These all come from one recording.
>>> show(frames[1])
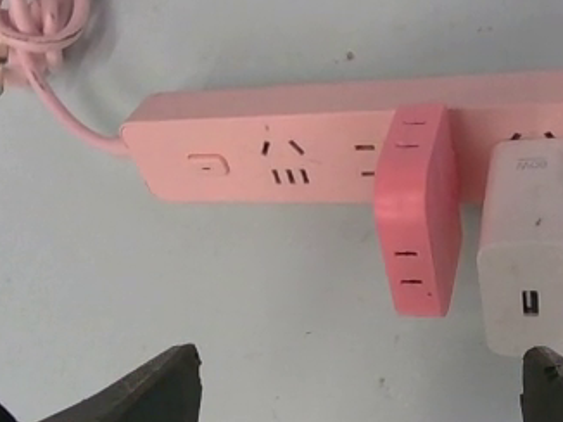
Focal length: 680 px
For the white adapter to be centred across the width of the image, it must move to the left.
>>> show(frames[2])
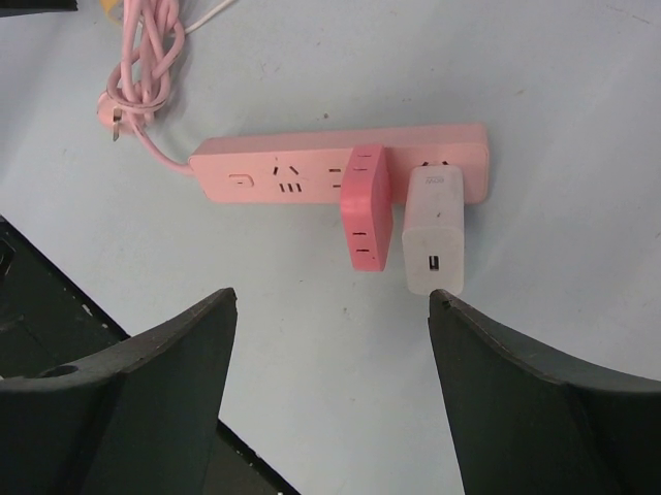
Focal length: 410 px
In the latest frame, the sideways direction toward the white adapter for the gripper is right.
